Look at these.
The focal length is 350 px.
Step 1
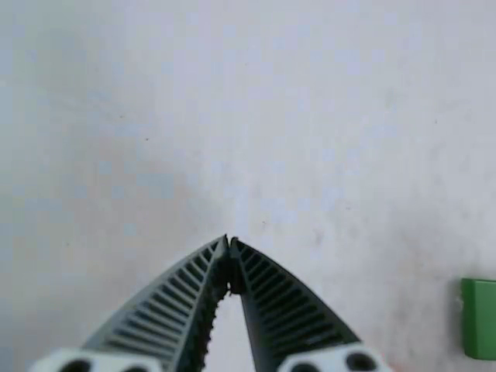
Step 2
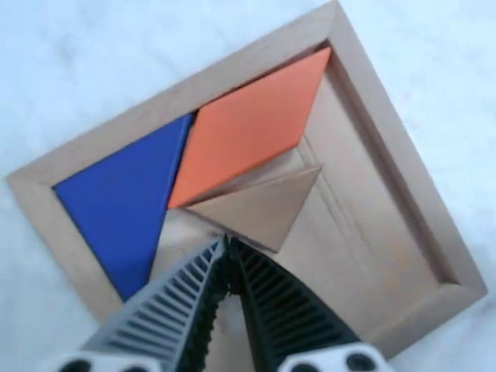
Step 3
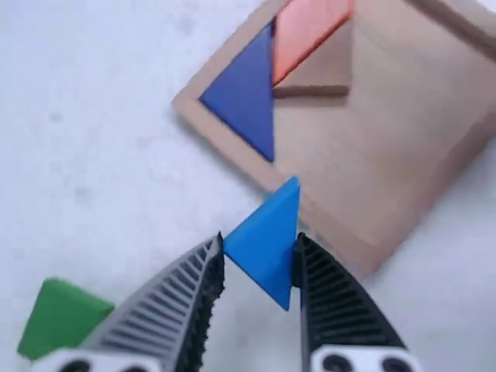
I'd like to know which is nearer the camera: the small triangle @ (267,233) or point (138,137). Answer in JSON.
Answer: {"result": "small triangle @ (267,233)"}
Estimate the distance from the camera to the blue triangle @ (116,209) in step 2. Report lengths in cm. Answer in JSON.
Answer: {"result_cm": 11.6}
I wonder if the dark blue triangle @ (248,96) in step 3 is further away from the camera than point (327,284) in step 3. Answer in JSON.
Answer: {"result": true}
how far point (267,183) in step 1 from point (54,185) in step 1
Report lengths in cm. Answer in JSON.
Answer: {"result_cm": 10.3}
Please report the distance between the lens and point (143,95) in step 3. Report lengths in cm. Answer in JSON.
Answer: {"result_cm": 17.7}
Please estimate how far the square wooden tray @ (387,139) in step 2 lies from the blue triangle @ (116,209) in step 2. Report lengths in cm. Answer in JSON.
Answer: {"result_cm": 9.6}
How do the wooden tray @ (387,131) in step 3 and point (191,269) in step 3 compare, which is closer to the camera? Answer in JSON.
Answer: {"result": "point (191,269) in step 3"}
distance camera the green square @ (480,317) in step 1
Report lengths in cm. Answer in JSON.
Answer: {"result_cm": 15.3}
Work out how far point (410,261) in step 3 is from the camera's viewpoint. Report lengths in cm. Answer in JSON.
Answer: {"result_cm": 14.7}
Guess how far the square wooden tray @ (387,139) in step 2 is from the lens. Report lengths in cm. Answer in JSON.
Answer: {"result_cm": 12.5}
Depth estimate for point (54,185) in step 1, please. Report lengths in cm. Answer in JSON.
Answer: {"result_cm": 16.9}
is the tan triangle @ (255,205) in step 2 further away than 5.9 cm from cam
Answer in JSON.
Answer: {"result": true}
